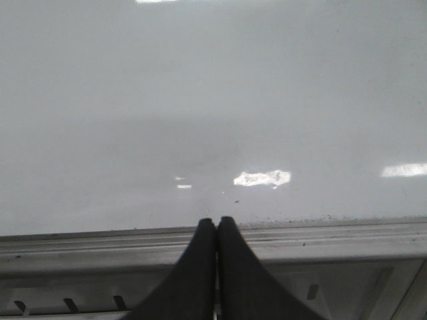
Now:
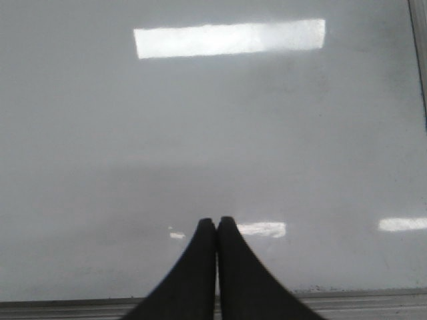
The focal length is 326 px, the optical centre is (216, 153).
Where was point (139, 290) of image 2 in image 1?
[142, 222]
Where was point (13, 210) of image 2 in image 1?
[3, 142]
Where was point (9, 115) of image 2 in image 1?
out of view
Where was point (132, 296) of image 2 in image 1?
[135, 227]
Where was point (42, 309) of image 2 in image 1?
[42, 242]
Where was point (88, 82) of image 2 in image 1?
out of view
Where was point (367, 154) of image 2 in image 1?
[389, 74]
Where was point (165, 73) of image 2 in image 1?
out of view
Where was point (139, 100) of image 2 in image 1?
[131, 17]
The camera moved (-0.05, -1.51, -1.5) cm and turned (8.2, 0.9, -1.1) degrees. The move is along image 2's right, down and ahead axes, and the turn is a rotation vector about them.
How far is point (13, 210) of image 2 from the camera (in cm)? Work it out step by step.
Same point in image 1: (3, 142)
Lens distortion: small
Without the rotation = (3, 142) rotated by (-8.2, -0.9, 1.1) degrees = (-6, 185)
Shift in y = 185 - 210 = -25 px
Pixels from centre = 185 - 153 = 32 px
Depth = (focal length · move down - pixels from centre · move ahead) / shift = (326 · (-1.51) - 32 · (-1.5)) / (-25) = (-492.26 - (-48)) / (-25) = -444.26 / (-25) = 17.8 cm
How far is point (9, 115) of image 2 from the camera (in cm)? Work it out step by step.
Same point in image 1: out of view, so can't triangulate
Estimated depth ≈ 19.4 cm
